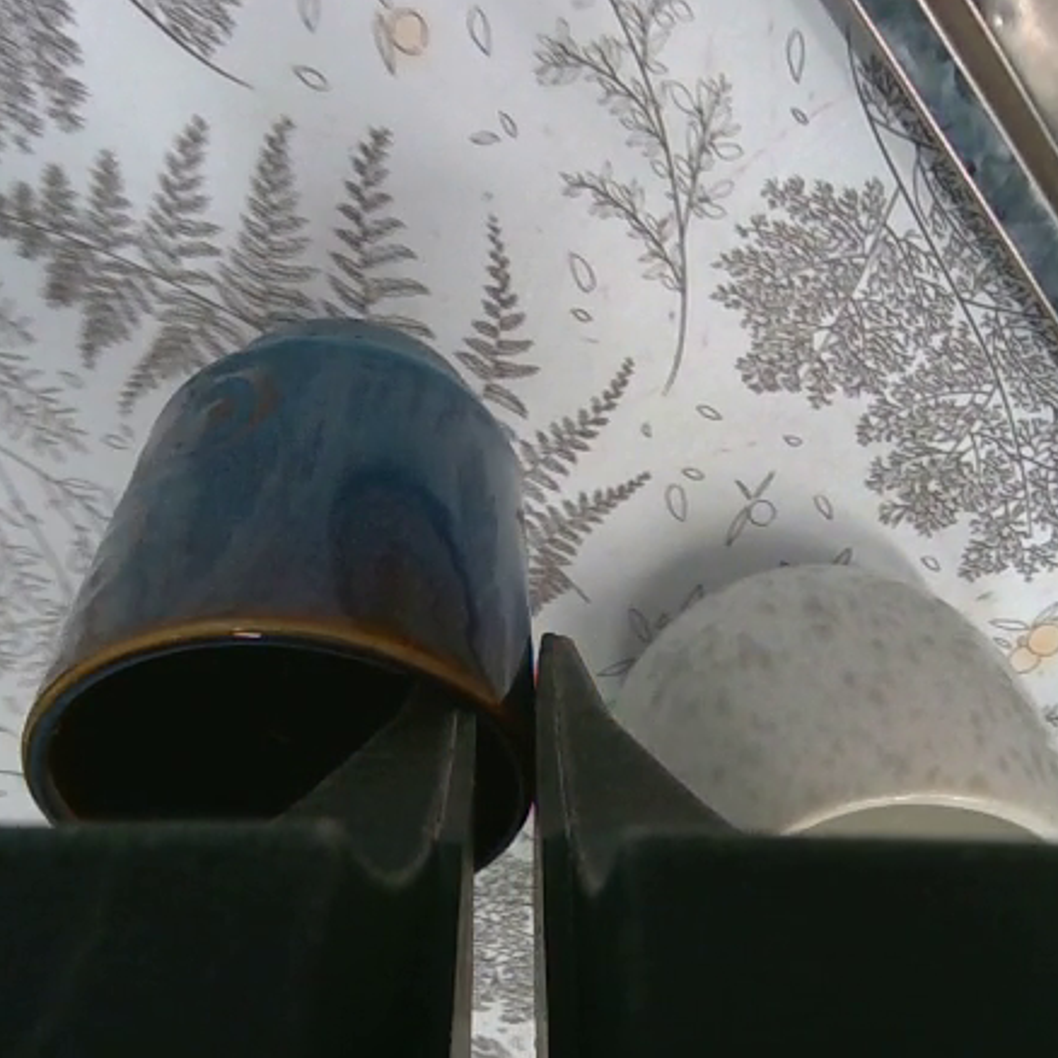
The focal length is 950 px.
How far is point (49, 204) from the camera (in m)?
0.20
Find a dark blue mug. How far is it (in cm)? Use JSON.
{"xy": [312, 554], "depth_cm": 11.3}
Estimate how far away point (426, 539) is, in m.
0.12
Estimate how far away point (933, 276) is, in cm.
20.5
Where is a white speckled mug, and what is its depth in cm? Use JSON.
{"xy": [822, 699], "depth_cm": 17.4}
